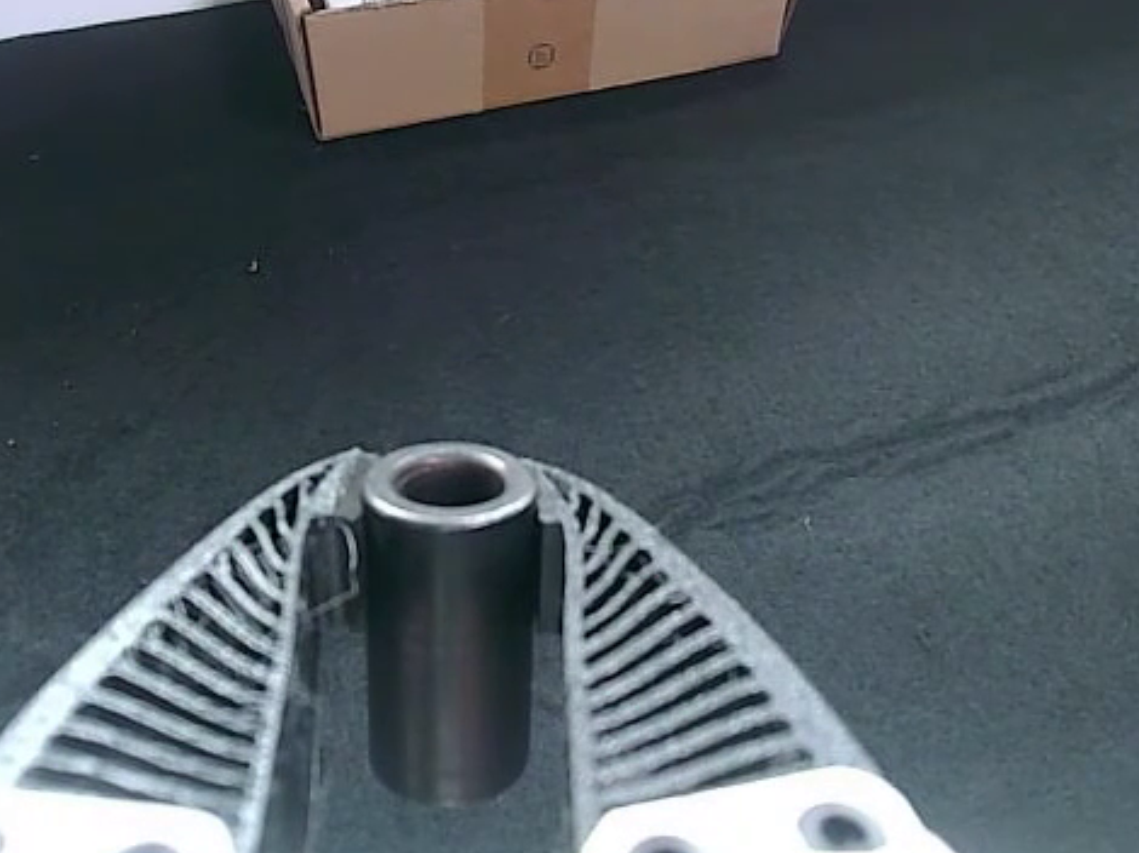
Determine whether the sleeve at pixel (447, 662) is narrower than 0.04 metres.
yes
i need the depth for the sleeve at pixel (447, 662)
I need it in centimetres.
It's 11.8 centimetres away.
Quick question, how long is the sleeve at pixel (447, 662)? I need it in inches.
Estimated 1.6 inches.
